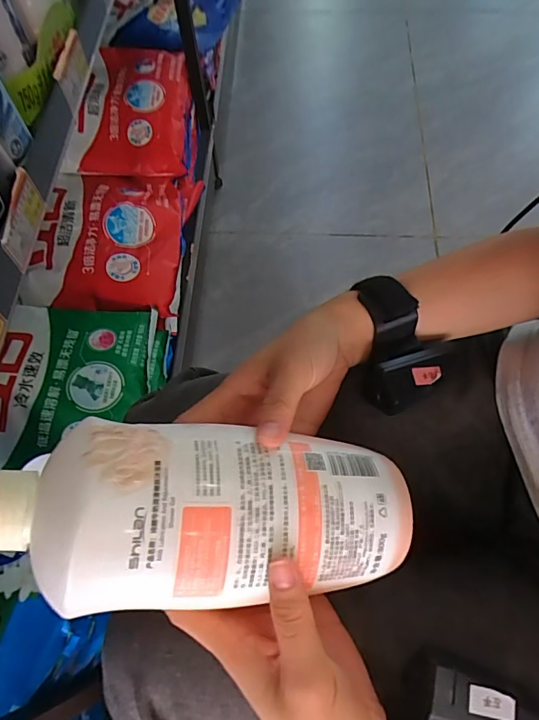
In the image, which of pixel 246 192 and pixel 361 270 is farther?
pixel 246 192

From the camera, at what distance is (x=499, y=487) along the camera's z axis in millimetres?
369

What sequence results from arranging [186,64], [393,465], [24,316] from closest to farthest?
[393,465], [24,316], [186,64]

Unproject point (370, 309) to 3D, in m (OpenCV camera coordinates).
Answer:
(0.070, -0.035, 0.324)

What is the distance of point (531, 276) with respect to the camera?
34.5 centimetres

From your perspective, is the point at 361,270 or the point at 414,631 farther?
the point at 361,270

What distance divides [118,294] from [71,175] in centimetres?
26.2

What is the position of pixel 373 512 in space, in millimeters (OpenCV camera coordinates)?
(56, 81, 248)

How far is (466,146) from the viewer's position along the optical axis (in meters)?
1.089

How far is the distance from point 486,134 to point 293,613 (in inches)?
47.80

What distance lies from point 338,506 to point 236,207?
0.915 m

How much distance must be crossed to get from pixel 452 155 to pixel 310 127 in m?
0.345

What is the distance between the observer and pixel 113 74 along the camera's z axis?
2.757ft

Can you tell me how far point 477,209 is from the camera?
99.6cm

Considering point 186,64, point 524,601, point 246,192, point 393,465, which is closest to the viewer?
point 393,465

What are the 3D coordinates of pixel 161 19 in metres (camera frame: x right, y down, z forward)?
(-0.222, -0.696, 0.955)

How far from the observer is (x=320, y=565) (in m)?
0.235

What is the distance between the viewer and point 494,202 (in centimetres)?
100.7

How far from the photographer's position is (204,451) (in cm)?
23.3

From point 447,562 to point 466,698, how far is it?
0.424 ft

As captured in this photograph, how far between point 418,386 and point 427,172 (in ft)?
2.907

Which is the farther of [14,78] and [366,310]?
[14,78]

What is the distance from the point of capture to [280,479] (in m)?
0.237
